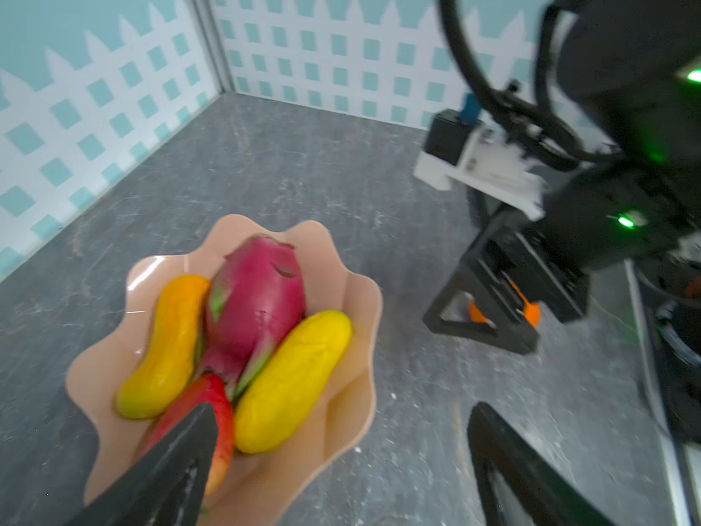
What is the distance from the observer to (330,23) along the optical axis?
1.636 feet

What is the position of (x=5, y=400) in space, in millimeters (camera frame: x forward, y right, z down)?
(276, -337, 125)

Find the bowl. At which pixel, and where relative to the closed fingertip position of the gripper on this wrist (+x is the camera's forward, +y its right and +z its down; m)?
(352, 400), offset (0.136, 0.005, 0.051)

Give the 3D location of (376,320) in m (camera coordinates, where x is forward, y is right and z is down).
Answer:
(0.253, 0.022, 0.045)

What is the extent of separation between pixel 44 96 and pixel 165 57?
0.701 ft

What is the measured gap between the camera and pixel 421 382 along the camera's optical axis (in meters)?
0.287

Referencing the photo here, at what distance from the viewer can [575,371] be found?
0.293 meters

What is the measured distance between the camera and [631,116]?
120mm

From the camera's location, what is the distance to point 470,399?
0.279m

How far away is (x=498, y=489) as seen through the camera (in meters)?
0.084

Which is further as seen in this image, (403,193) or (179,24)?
(179,24)

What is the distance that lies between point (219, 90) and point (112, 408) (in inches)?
24.90

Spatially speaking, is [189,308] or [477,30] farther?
[477,30]

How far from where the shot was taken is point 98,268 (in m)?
0.362

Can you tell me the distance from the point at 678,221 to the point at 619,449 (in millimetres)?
199

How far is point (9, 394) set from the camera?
27.9cm

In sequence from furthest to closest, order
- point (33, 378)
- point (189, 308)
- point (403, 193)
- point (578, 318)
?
point (403, 193) > point (33, 378) > point (189, 308) > point (578, 318)

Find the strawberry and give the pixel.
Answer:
(219, 410)

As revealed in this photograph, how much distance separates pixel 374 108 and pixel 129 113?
444mm
